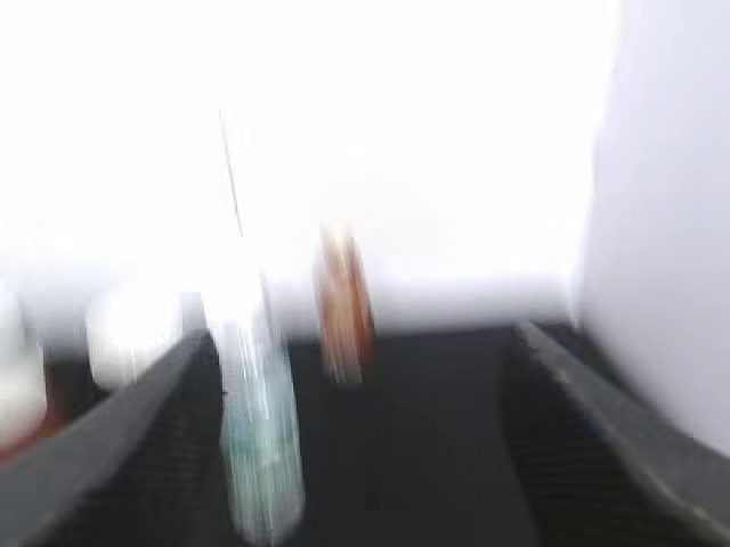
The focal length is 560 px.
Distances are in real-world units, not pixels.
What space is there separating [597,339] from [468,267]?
0.522 feet

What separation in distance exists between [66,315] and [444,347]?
0.44m

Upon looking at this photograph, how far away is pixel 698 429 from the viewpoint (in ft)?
1.66

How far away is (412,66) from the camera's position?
0.54 meters

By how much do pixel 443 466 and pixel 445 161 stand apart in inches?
11.87

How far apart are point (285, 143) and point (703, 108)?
375mm

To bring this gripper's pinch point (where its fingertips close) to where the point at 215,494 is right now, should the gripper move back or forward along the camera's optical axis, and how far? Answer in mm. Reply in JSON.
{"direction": "forward", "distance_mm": 331}

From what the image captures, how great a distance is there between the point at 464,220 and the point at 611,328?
19.7 centimetres

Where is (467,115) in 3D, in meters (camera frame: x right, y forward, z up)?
(0.101, 0.566, 0.139)

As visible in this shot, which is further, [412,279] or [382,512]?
[412,279]

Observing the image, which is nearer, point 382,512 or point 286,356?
point 382,512

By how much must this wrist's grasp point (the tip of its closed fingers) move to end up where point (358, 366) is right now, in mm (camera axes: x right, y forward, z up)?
(-8, 463, -93)

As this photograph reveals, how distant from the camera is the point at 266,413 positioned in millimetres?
389

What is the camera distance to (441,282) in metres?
0.66

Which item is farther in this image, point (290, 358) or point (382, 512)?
point (290, 358)

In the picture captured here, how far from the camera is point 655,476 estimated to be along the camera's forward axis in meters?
0.07

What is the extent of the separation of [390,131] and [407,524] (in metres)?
0.36

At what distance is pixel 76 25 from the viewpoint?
51.9 cm

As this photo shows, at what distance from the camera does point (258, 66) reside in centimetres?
54.0

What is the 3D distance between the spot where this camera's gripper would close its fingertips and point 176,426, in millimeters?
40

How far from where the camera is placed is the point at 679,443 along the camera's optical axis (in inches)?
2.92

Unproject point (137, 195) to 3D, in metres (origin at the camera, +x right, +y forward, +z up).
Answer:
(-0.247, 0.604, 0.062)

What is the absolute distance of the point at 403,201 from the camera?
0.61 m

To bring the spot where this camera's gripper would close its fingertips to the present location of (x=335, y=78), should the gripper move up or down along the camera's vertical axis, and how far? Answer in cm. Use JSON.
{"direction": "up", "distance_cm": 19.5}

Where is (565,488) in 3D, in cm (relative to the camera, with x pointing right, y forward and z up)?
(3.1, 8.8, -3.7)
